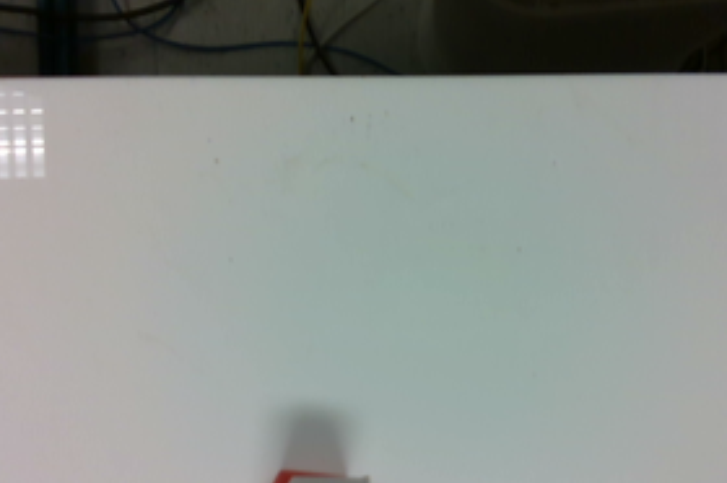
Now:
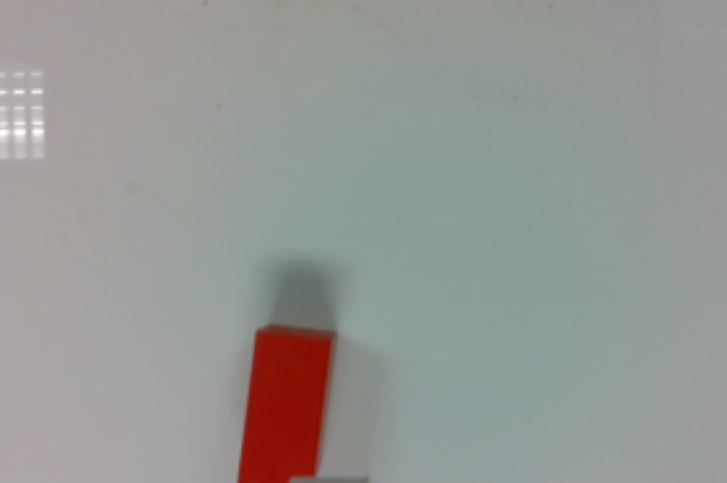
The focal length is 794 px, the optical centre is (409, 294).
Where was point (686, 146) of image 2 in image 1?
[689, 294]
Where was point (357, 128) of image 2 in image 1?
[366, 279]
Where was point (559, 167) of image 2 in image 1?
[565, 315]
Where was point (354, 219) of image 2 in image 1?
[364, 367]
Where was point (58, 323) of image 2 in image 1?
[76, 472]
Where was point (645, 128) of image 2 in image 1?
[648, 276]
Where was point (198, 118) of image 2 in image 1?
[211, 271]
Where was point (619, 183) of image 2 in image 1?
[623, 329]
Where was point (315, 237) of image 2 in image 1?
[326, 385]
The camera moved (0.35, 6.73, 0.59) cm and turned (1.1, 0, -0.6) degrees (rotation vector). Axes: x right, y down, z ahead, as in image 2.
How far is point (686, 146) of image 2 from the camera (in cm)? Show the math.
In image 1: (689, 294)
Lens distortion: small
Corrected for the turn = (689, 294) rotated by (-1.1, 0, 0.6) degrees = (689, 312)
Parallax in y = 312 - 146 = 166 px
Pixels from centre = 312 - 294 = 18 px
Depth = (focal length * move down - pixels from centre * move ahead) / parallax = (794 * 6.73 - 18 * 0.59) / 166 = (5343.62 - 10.62) / 166 = 5333 / 166 = 32.1 cm
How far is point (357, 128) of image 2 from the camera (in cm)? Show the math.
In image 1: (366, 279)
Lens distortion: small
Corrected for the turn = (366, 279) rotated by (-1.1, 0, 0.6) degrees = (366, 294)
Parallax in y = 294 - 128 = 166 px
Pixels from centre = 294 - 294 = 0 px
Depth = (focal length * move down - pixels from centre * move ahead) / parallax = (794 * 6.73 - 0 * 0.59) / 166 = (5343.62 - 0) / 166 = 5343.62 / 166 = 32.2 cm
